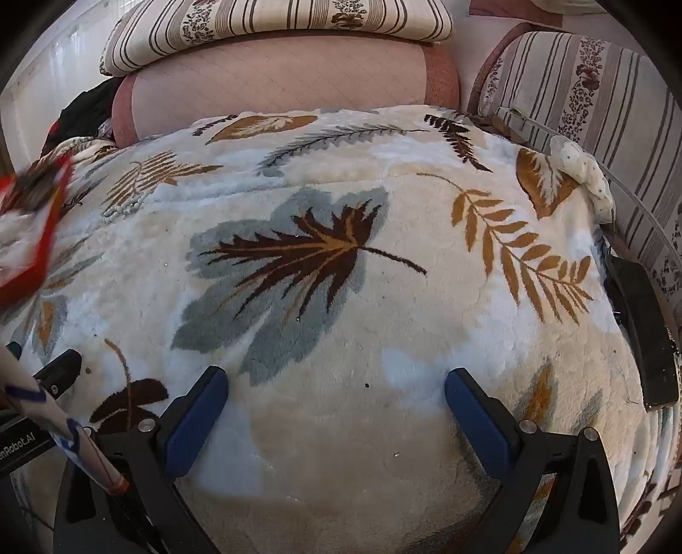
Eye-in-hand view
is the point at (350, 108) behind the point at (201, 294) depth-wise
Yes
I'd like the distance from the camera to the point at (311, 403). Answer in a sentence.
The point at (311, 403) sits 10.0 centimeters from the camera.
Is the point at (505, 420) at less than 3 centimeters from the camera?
No
Which is closer to where the photo was taken from, the point at (373, 443) or the point at (160, 179)? Answer in a sentence.
The point at (373, 443) and the point at (160, 179) differ in depth, and the closer of them is the point at (373, 443).
What's the z-distance of the point at (224, 202) from the camera? Answer in a sentence.
The point at (224, 202) is at a depth of 18.7 centimeters.
